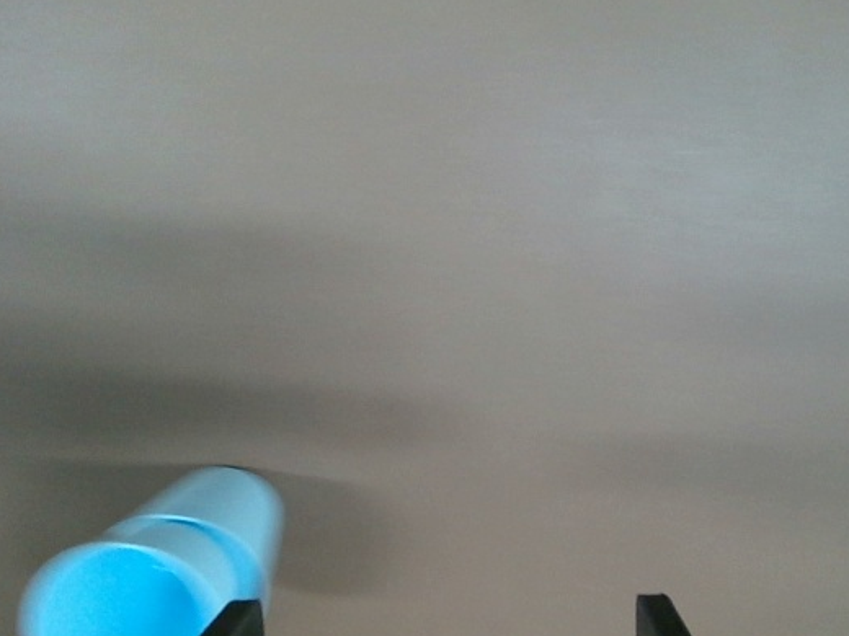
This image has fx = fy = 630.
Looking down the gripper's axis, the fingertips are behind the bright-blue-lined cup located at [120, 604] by 11.7 cm.
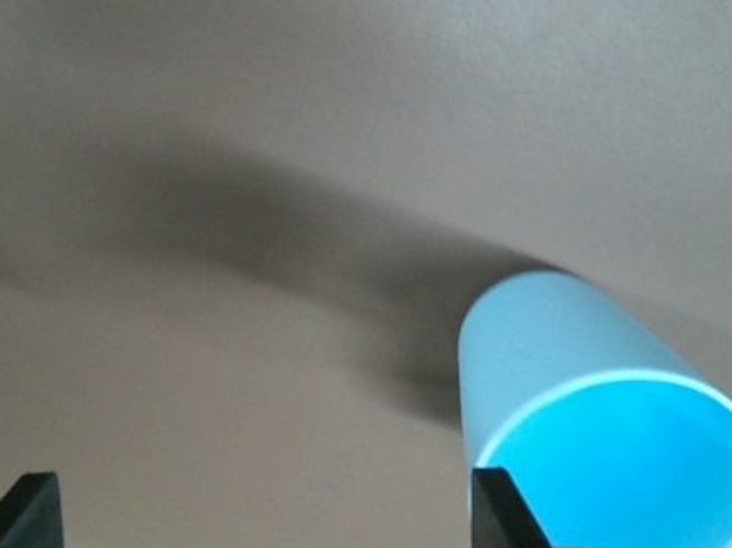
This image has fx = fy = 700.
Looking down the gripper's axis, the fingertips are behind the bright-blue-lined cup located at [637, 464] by 4.8 cm.
